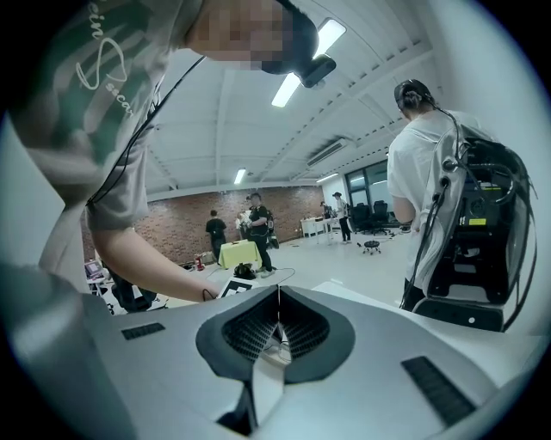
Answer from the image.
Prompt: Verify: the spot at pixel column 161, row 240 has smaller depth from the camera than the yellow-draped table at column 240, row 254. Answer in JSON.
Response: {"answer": false}

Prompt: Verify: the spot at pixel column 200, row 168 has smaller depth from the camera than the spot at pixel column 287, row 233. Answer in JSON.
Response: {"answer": true}

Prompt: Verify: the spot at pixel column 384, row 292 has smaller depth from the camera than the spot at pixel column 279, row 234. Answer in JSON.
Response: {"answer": true}

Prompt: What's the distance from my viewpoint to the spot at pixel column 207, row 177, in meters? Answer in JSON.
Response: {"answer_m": 3.79}

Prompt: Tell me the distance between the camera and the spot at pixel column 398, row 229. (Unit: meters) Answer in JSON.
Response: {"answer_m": 3.28}

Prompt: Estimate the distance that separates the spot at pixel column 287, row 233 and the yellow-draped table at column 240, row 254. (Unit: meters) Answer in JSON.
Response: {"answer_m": 2.99}

